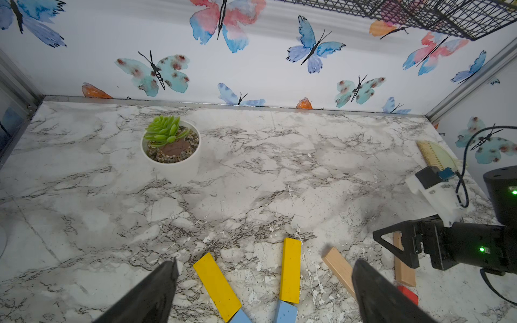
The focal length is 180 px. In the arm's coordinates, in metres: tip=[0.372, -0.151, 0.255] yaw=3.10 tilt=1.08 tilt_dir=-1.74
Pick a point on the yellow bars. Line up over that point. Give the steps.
Yellow bars: at (216, 286)
Where the gripper would land: (229, 286)
Error right in the image ≈ -0.019 m
Error up in the image ≈ -0.001 m
Image right, in the arm's axes = (cos(yaw), sin(yaw)) = (cos(3.10), sin(3.10)) = (-0.999, 0.042)
Image up, in the arm's axes = (-sin(yaw), cos(yaw)) = (-0.042, -0.999)
Move = error right × image right + error up × image up = -0.019 × (-0.999, 0.042) + (-0.001) × (-0.042, -0.999) = (0.019, 0.000) m
New position = tip + move = (0.372, -0.151) + (0.019, 0.000) = (0.391, -0.151) m
Distance to move = √(0.019² + 0.000²) = 0.019 m
Lined up to begin with (within 0.02 m)? 0.019 < 0.02, so yes
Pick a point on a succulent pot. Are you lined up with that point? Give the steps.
Succulent pot: at (171, 145)
Where the gripper would land: (229, 286)
Error right in the image ≈ -0.117 m
Error up in the image ≈ 0.180 m
Image right, in the arm's axes = (cos(yaw), sin(yaw)) = (cos(3.10), sin(3.10)) = (-0.999, 0.042)
Image up, in the arm's axes = (-sin(yaw), cos(yaw)) = (-0.042, -0.999)
Move = error right × image right + error up × image up = -0.117 × (-0.999, 0.042) + 0.180 × (-0.042, -0.999) = (0.109, -0.185) m
New position = tip + move = (0.372, -0.151) + (0.109, -0.185) = (0.481, -0.336) m
Distance to move = √(0.109² + (-0.185)²) = 0.215 m
Lined up (within 0.02 m)? 0.215 ≥ 0.02, so no
